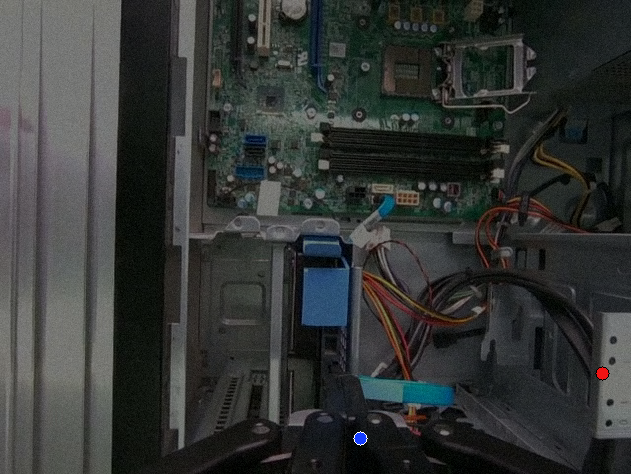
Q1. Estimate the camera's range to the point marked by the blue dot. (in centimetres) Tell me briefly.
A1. Depth: 10.5cm.

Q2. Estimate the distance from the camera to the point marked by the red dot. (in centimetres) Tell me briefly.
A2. Depth: 18.3cm.

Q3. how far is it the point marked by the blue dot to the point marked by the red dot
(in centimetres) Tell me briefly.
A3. Looks like 14.7cm.

